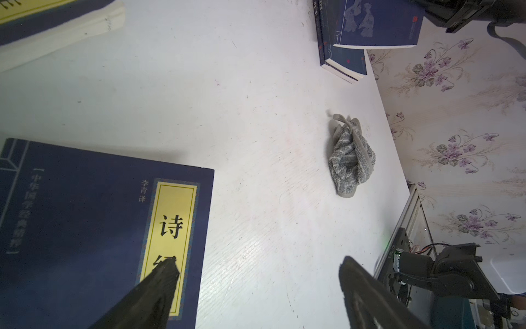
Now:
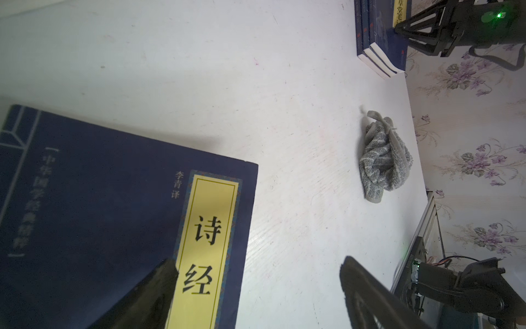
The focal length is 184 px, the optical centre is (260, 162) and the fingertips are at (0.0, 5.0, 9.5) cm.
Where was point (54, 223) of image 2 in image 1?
[42, 226]
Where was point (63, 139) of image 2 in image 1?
[47, 161]
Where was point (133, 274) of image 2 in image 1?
[108, 265]
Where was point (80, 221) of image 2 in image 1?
[63, 224]
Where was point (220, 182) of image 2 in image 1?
[181, 186]
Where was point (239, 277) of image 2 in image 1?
[200, 264]
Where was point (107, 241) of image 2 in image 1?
[85, 239]
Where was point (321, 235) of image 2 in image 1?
[291, 229]
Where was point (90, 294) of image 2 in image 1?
[73, 282]
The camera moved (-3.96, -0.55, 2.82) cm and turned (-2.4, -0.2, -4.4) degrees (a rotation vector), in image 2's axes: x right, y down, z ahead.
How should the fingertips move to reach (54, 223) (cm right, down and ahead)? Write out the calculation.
Match in image 1: (42, 226)
Lens distortion: small
With the camera's turn undone = (42, 226) rotated by (2.4, 0.2, 4.4) degrees = (42, 201)
Shift in y = 201 - 223 = -22 px
Pixels from centre = 201 - 162 = 39 px
Depth = (focal length * move down - pixels from centre * move ahead) / shift = (184 * (-0.55) - 39 * 2.82) / (-22) = (-101.2 - 109.98) / (-22) = -211.18 / (-22) = 9.6 cm
Right of the camera ~ -10.8 cm
Down from the camera ~ 3.0 cm
From the fingertips = (right, down, depth) - fingertips = (-10.8, 3.0, 9.6) - (0.0, 5.0, 9.5) = (-10.8, -2.0, 0.1) cm
Would closing now pinch that exact spot? no
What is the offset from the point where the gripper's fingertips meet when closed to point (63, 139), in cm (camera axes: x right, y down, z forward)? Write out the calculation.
Match in image 1: (47, 161)
Lens distortion: small
With the camera's turn undone = (47, 161) rotated by (2.4, 0.2, 4.4) degrees = (49, 137)
Shift in x = 49 - 63 = -14 px
Pixels from centre = 49 - 260 = -211 px
Depth = (focal length * move right - pixels from centre * move ahead) / shift = (184 * (-3.96) - (-211) * 2.82) / (-14) = (-728.64 - (-595.02)) / (-14) = -133.62 / (-14) = 9.5 cm
Right of the camera = (x - centre x) * depth / focal length = (63 - 260) * 9.5 / 184 = -10.2 cm
Down from the camera = (y - centre y) * depth / focal length = (139 - 162) * 9.5 / 184 = -1.2 cm
From the fingertips = (right, down, depth) - fingertips = (-10.2, -1.2, 9.5) - (0.0, 5.0, 9.5) = (-10.2, -6.2, 0.0) cm
Would closing now pinch that exact spot? no
